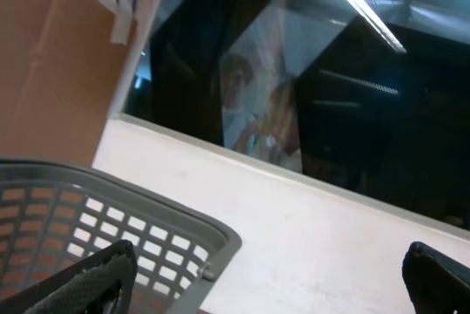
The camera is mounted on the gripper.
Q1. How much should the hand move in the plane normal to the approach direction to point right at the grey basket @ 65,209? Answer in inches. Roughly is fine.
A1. 12 in left, 7 in down

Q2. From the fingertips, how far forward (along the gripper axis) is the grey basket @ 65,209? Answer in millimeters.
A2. around 259 mm

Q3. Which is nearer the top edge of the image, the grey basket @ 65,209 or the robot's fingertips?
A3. the grey basket @ 65,209

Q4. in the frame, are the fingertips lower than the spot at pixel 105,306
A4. no

